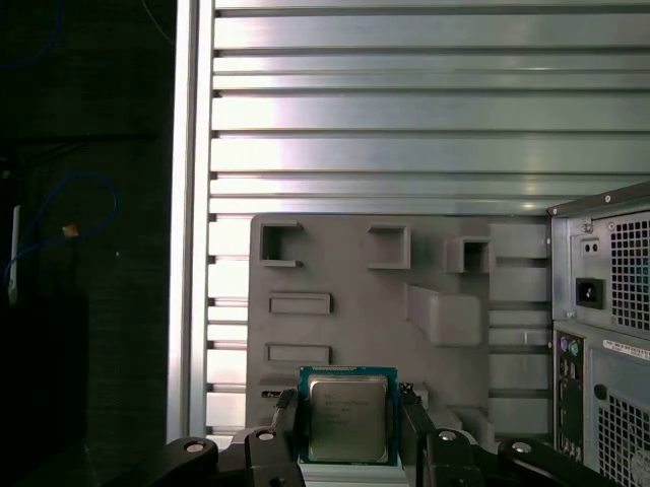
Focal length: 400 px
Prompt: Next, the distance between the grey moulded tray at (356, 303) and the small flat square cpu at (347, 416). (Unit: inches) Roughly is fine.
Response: ~9 inches

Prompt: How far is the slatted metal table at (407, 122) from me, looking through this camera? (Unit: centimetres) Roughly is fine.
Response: ~38 centimetres

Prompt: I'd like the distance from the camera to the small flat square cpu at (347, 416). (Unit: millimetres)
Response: ~148 millimetres

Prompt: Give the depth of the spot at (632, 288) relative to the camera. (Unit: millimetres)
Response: ~280 millimetres

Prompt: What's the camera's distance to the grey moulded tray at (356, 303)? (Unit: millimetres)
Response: ~364 millimetres

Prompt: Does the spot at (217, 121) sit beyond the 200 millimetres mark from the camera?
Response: yes

